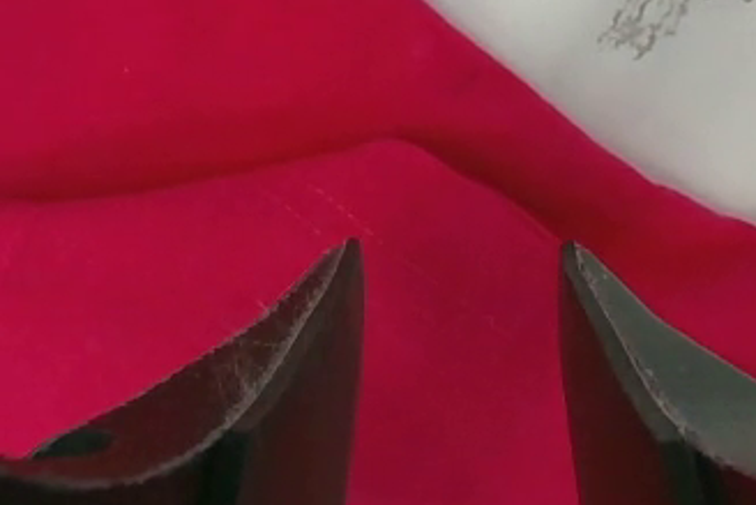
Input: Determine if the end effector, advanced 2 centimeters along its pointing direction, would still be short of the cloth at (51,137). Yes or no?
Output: Yes.
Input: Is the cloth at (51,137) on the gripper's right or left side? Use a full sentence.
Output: Compared with the jaws, the cloth at (51,137) is off to the left.
